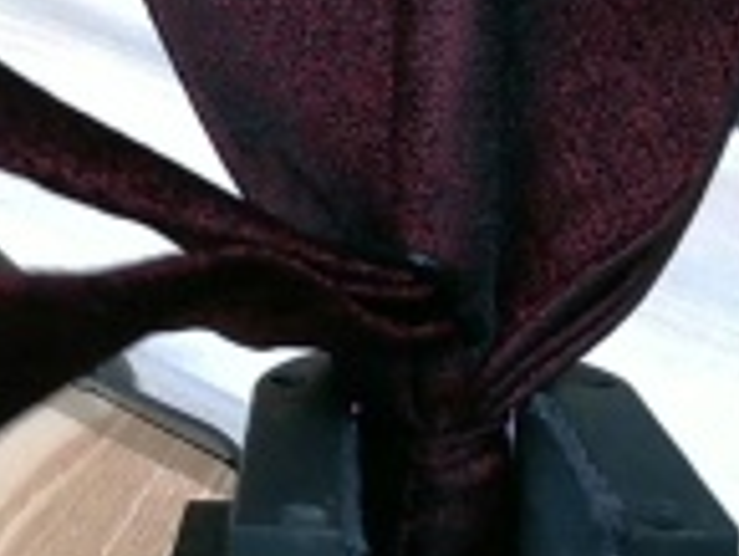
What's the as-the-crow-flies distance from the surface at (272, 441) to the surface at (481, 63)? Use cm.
roughly 3.4cm
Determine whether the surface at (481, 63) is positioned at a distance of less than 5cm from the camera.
no
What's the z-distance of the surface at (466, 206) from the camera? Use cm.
roughly 9.1cm
